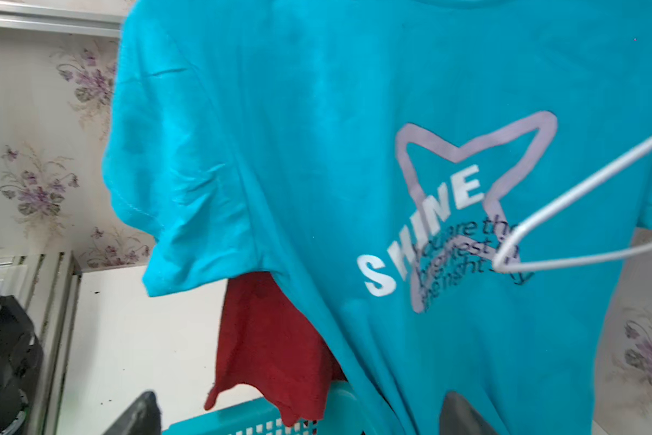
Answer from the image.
[request] Horizontally speaking, is the turquoise t-shirt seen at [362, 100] right of the tool tip? Reply YES or NO.
[reply] YES.
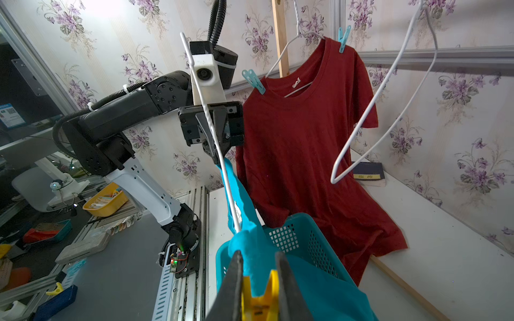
[request] Horizontally speaking, is the red t-shirt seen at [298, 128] right of the tool tip? Reply YES or NO.
[reply] YES.
